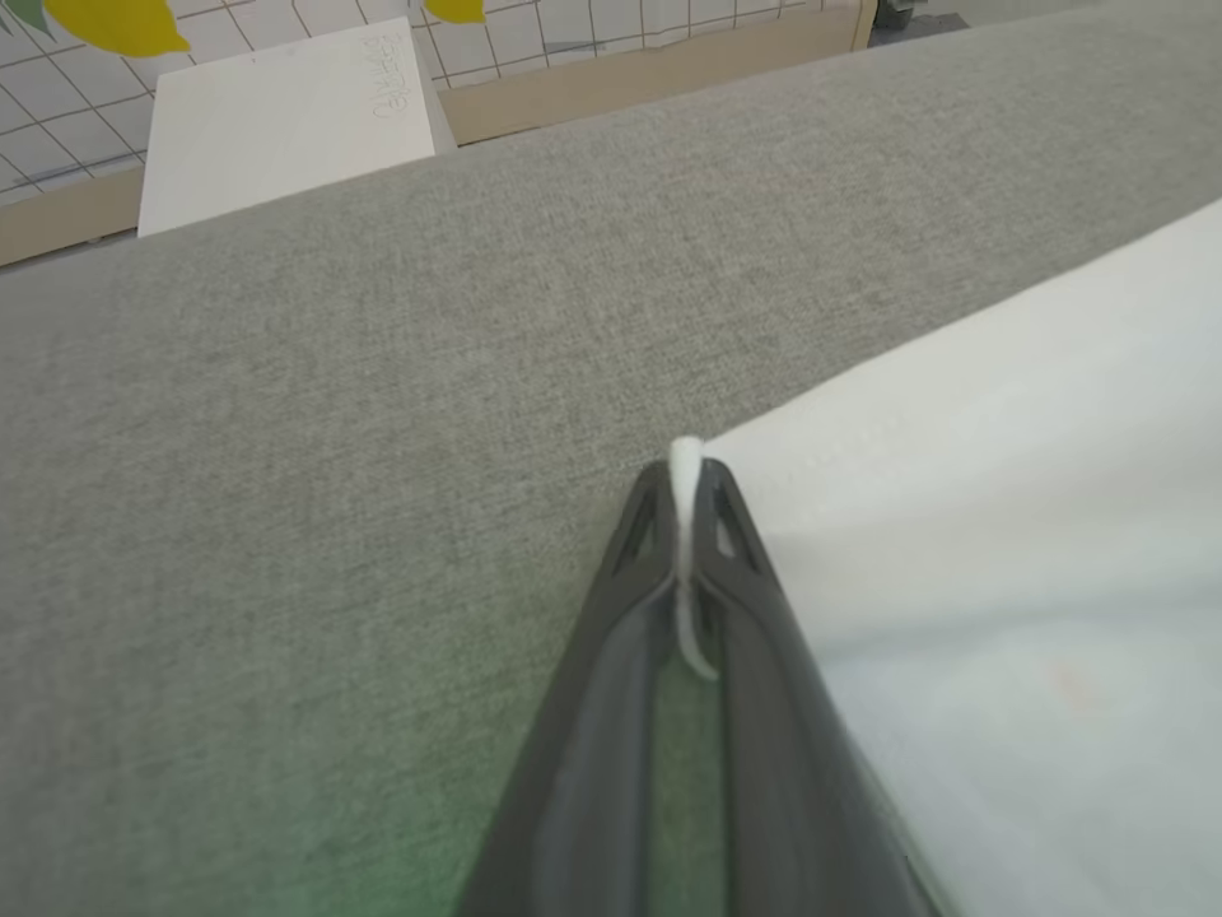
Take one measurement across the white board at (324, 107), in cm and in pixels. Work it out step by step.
True size ≈ 22.3 cm
Edges: (147, 157), (430, 78)
Size in pixels = √((430 - 147)² + (157 - 78)²) = 294 px
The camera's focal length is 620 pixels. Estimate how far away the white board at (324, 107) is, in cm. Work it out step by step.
Depth = focal length · true size / size in pixels = 620 · 22.3 / 294 = 47.0 cm
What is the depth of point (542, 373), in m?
0.102
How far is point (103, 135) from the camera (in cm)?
53.9
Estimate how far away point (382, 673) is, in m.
0.081
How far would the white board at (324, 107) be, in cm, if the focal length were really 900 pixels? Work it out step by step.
Depth = focal length · true size / size in pixels = 900 · 22.3 / 294 = 68.3 cm
